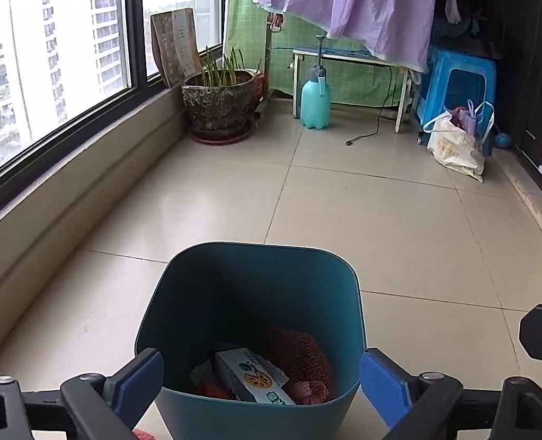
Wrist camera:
Question: Find the teal spray bottle. Give the pixel, then the depth in metres. Write 'can't see it' for anything that's not in the picture.
Answer: 314,100, 1.57 metres

Question: How far does the camera sit from the surface at 107,125? Use metres. Answer in a sentence.
Answer: The depth is 1.09 metres.

Question: Find the blue stool and give the pixel. Write 'can't see it' for anything that's not in the picture.
Answer: 459,92

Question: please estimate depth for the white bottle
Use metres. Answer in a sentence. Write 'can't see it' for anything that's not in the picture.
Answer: can't see it

Question: How far does the camera sit from the surface at 376,172? Use metres. Answer in a sentence.
Answer: Its depth is about 1.32 metres.

Question: Is a teal trash bin visible?
Answer: Yes

Question: What margin of depth does the surface at 112,23 have over the white carton at 250,376? Use metres. Tell me briefly. Write 'can't see it' for anything that's not in the picture.
Answer: Approximately 0.60 metres.

